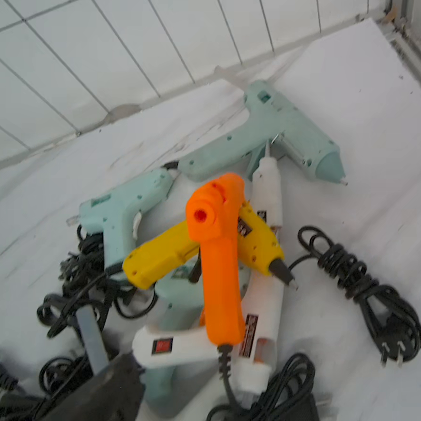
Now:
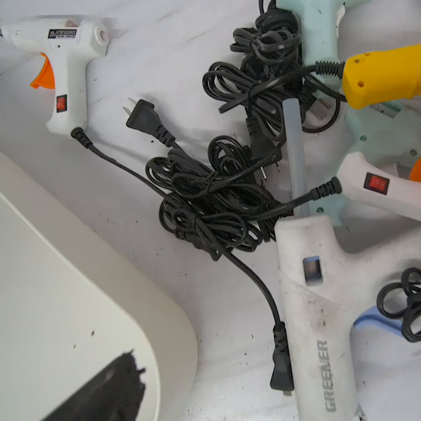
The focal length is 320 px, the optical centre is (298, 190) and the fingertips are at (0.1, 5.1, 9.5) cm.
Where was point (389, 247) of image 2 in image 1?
[200, 395]
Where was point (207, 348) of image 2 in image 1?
out of view
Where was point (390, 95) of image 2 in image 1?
[163, 270]
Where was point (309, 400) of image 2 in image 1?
out of view
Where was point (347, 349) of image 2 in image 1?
out of view
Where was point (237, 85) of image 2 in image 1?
[59, 309]
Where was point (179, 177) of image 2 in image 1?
[9, 420]
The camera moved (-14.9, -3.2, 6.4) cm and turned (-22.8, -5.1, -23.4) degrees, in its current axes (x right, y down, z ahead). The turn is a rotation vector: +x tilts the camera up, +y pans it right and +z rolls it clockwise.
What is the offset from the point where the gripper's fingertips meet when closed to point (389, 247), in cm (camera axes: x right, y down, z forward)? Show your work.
In image 1: (200, 395)
Lens distortion: small
With the camera's turn undone = (200, 395) rotated by (22.8, 5.1, 23.4) degrees = (202, 206)
Disparity in x = 202 − 389 = -187 px
Pixels from centre = 202 − 298 = -96 px
Depth = (focal length × move right − pixels from centre × move ahead) ÷ disparity = (320 × (-14.9) − (-96) × 6.4) ÷ (-187) = (-4768 − (-614.4)) ÷ (-187) = -4153.6 ÷ (-187) = 22.2 cm
Right of the camera ≈ 6.3 cm
Down from the camera ≈ 3.7 cm
From the fingertips = (right, down, depth) − fingertips = (6.3, 3.7, 22.2) − (0.1, 5.1, 9.5) = (6.2, -1.4, 12.7) cm
Between the fingers? no
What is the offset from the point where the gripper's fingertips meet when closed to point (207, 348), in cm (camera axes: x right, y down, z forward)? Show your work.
In image 1: out of view, so can't triangulate
Depth ≈ 26.1 cm
Right of the camera ≈ -7.5 cm
Down from the camera ≈ 12.1 cm
From the fingertips = (right, down, depth) − fingertips = (-7.5, 12.1, 26.1) − (0.1, 5.1, 9.5) = (-7.6, 7.0, 16.6) cm
Between the fingers? no
